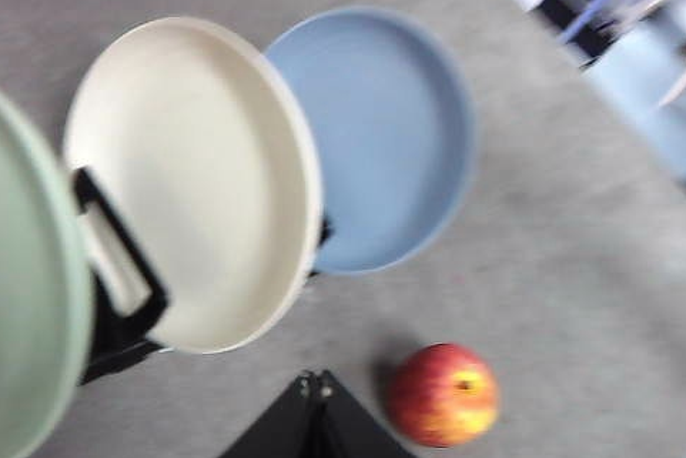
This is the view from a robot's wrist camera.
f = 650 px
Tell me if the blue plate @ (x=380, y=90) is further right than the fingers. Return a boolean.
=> true
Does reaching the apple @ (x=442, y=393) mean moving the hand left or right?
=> right
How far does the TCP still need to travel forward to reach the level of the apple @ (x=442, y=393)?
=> 28.6 cm
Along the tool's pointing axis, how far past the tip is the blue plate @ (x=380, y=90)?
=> 39.6 cm
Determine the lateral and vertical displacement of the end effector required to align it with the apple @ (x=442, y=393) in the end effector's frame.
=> right 9.1 cm, down 17.8 cm
